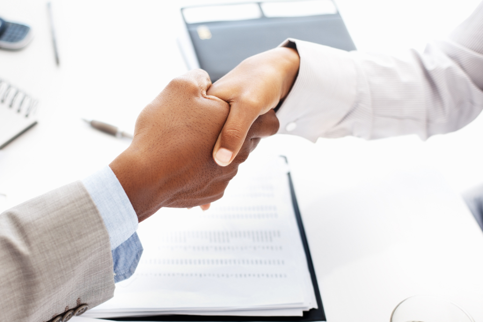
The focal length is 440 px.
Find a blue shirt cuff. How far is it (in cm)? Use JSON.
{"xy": [112, 205], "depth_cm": 35.9}
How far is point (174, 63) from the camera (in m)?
0.61
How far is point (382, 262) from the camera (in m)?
0.43
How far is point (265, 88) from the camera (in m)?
0.45
